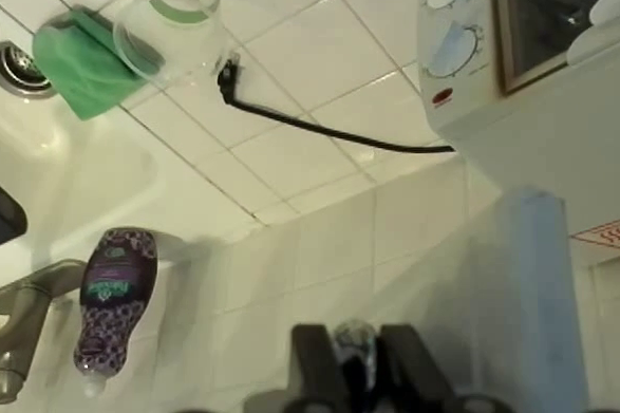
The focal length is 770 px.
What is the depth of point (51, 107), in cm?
121.0
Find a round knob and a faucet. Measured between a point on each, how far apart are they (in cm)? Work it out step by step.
Round knob: at (453, 54), depth ≈ 56.6 cm
Faucet: at (21, 299), depth ≈ 123.9 cm
Offset across the image ≈ 52.2 cm
Depth offset = 123.9 - 56.6 = 67.3 cm
Straight-line distance = √(offset across the image² + depth offset²) = √(52.2² + 67.3²) = 85.2 cm
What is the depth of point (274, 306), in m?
0.955
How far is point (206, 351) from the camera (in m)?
1.003
